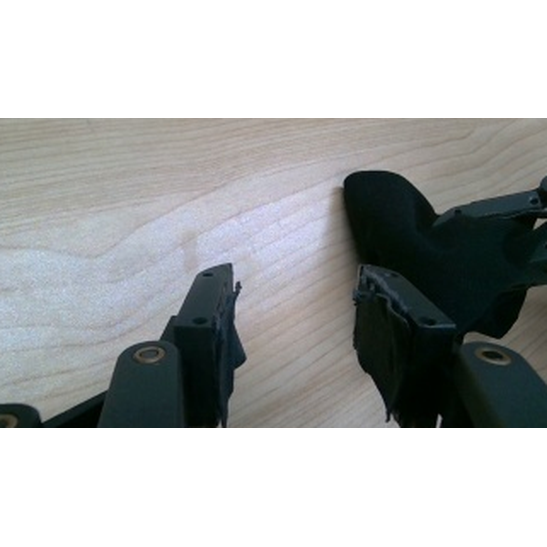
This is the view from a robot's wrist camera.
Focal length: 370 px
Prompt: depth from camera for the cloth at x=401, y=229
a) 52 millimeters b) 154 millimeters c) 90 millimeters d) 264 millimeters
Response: b)

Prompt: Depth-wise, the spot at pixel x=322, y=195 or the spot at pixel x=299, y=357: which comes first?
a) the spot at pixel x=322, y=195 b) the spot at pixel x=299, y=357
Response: b)

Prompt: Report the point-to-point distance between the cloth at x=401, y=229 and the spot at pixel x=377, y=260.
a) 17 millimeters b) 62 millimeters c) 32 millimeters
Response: a)

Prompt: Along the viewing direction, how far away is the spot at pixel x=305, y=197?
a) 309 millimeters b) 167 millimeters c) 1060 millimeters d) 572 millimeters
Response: b)

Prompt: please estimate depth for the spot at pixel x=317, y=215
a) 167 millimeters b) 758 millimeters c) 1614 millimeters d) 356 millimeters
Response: a)

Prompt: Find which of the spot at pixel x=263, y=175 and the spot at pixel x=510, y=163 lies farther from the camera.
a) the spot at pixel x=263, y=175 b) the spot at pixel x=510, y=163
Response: b)

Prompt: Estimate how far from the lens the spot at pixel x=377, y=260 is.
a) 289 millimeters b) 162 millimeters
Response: b)

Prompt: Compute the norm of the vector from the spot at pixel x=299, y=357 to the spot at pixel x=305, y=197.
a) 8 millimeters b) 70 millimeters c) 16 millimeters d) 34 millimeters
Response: b)

